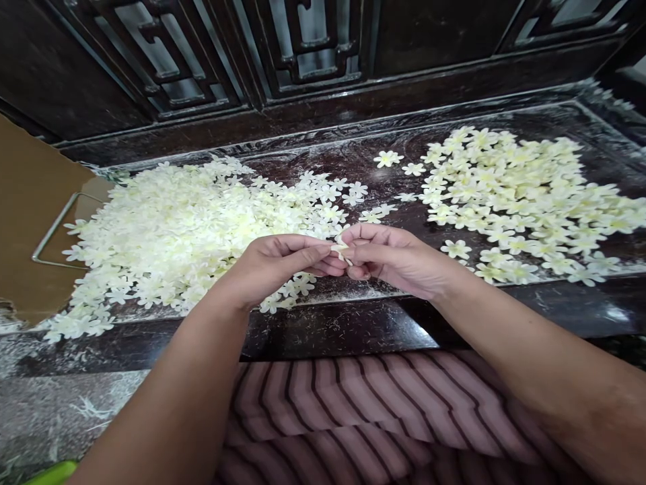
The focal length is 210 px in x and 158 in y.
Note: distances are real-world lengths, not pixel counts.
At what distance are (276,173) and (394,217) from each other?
22.8 centimetres

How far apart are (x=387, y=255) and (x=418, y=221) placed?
0.173 m

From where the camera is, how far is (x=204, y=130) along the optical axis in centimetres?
38.2

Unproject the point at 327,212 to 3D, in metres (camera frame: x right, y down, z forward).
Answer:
(0.006, -0.058, 0.316)

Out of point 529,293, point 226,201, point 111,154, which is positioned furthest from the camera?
point 111,154

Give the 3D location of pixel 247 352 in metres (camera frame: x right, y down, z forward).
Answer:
(-0.090, 0.173, 0.243)

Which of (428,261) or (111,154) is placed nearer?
(428,261)

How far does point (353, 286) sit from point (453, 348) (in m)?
0.129

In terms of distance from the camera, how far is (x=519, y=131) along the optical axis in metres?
0.362

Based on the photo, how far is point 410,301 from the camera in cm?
25.7

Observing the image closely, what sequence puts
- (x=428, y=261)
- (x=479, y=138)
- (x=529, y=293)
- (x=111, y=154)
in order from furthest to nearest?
(x=111, y=154), (x=479, y=138), (x=529, y=293), (x=428, y=261)

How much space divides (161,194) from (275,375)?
357mm

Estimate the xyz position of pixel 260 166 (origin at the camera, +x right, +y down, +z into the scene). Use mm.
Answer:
(-118, -189, 389)

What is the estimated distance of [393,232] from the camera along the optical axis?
197 millimetres

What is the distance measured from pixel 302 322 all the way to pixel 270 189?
27.5 cm

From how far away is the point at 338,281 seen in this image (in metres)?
0.275

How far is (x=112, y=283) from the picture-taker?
0.927 ft

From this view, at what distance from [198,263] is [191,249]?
0.091 ft

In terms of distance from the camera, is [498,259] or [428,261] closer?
[428,261]

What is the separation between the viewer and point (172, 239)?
272 mm

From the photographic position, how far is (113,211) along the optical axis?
30.5 centimetres

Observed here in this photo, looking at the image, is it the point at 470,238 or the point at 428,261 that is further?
the point at 470,238

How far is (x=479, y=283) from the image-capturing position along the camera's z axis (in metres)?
0.173
